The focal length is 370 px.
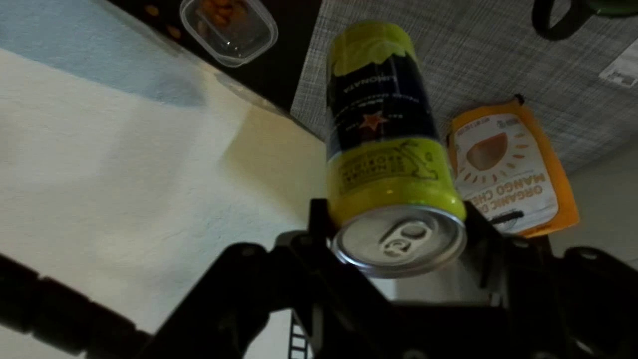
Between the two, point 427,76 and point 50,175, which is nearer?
point 50,175

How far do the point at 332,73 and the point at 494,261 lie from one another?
0.117 metres

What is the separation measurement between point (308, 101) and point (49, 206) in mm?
313

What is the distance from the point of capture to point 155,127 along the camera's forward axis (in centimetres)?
39.9

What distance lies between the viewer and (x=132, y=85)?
0.404 meters

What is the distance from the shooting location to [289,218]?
46.3 centimetres

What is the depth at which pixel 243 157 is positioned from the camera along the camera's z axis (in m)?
0.456

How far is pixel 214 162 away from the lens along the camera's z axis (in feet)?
1.401

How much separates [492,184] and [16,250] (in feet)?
1.562

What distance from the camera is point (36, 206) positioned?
31.9 centimetres

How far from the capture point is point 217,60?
0.431m

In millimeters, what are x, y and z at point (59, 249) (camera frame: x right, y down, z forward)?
(-232, 61, 325)

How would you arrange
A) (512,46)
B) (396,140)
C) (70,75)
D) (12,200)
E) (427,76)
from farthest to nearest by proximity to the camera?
1. (427,76)
2. (512,46)
3. (70,75)
4. (12,200)
5. (396,140)

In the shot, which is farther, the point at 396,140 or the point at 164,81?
the point at 164,81

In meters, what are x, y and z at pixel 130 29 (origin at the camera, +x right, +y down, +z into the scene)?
(-0.226, -0.180, 0.433)

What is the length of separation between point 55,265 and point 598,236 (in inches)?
25.79

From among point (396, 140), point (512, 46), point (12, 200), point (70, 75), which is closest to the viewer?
point (396, 140)

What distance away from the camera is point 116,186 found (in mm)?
357

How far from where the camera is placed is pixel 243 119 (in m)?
0.481

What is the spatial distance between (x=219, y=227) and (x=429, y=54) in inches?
12.35

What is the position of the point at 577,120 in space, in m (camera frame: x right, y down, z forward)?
(0.337, -0.079, 0.481)

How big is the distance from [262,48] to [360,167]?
0.326 metres

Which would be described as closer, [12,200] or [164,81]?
[12,200]
